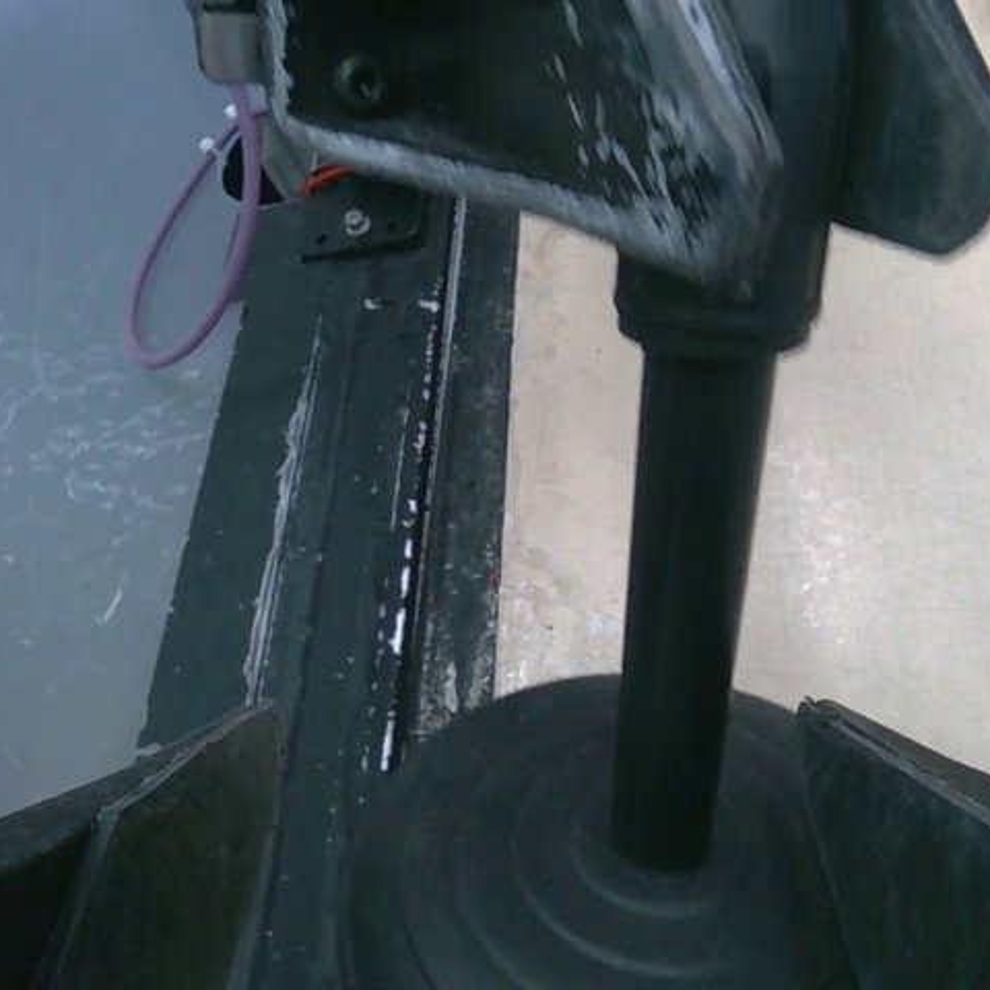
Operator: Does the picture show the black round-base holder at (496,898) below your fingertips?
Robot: yes
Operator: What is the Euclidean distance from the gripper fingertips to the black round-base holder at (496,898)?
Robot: 0.027 meters
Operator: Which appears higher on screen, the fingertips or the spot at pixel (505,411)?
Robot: the spot at pixel (505,411)
